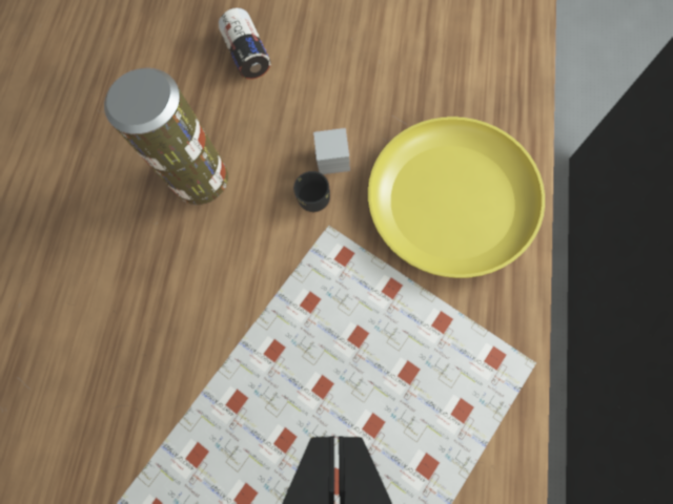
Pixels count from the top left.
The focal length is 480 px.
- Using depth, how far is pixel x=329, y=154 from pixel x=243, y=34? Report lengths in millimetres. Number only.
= 156
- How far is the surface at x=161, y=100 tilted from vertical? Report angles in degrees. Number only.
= 90
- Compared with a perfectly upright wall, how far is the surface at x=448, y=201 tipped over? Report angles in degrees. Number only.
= 90
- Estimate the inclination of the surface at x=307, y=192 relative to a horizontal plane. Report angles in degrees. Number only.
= 1
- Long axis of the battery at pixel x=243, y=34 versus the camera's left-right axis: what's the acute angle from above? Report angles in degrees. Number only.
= 66
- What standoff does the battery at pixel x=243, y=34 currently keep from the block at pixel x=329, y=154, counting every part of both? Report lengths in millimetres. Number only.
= 99
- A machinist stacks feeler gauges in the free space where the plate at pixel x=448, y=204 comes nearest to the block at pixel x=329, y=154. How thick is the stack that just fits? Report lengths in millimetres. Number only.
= 22
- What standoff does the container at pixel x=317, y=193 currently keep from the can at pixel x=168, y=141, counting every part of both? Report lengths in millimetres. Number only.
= 67
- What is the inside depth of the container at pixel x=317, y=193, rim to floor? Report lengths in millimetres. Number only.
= 19
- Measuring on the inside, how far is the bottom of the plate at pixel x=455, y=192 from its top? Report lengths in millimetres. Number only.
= 17
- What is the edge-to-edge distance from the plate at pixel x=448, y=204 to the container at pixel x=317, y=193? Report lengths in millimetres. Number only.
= 34
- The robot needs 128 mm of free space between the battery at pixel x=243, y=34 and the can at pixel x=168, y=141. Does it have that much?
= No.
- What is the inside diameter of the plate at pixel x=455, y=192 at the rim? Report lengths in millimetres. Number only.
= 147
